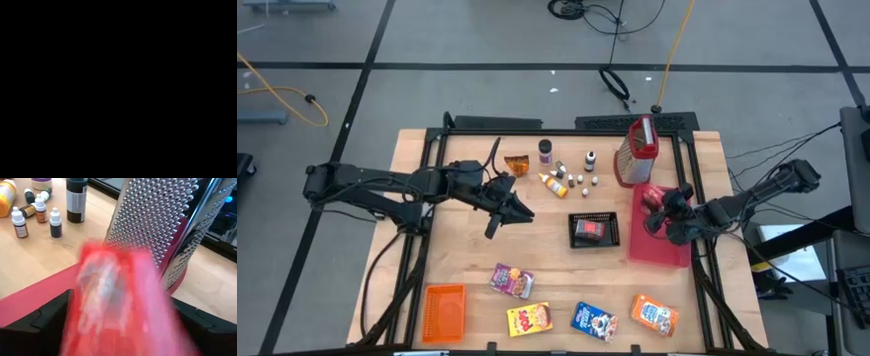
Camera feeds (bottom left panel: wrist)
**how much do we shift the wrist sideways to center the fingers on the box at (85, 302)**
0.015m left.

